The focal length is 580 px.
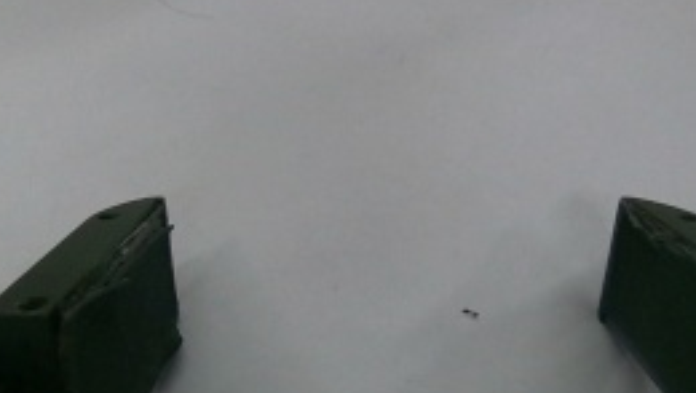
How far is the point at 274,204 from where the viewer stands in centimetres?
11.3

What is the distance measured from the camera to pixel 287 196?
4.49 inches

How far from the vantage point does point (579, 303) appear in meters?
0.103

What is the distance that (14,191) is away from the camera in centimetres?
11.4

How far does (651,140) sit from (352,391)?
82 mm

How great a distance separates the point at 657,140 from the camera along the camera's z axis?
12.2cm

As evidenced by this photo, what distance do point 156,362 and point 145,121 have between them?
5.7 centimetres

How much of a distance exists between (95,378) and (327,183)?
6.1cm

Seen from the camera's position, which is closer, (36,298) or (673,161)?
(36,298)

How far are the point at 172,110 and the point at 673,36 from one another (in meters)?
0.116

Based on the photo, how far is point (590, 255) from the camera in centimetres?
10.8

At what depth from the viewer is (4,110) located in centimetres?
12.4

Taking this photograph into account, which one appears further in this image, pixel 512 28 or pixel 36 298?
pixel 512 28

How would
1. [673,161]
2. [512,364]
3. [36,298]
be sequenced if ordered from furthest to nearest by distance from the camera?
[673,161]
[512,364]
[36,298]

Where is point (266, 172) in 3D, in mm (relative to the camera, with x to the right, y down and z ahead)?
(-16, -5, 117)

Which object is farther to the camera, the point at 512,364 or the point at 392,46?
the point at 392,46

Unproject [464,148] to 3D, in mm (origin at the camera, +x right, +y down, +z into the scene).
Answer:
(24, -10, 120)

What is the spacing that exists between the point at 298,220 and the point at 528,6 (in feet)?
0.259

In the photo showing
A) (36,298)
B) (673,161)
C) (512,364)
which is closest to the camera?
(36,298)

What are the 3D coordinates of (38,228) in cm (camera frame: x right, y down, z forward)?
(-5.9, 0.6, 11.0)

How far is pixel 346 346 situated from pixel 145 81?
0.241ft

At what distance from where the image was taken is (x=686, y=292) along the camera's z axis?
0.233 feet

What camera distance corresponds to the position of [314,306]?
103 mm
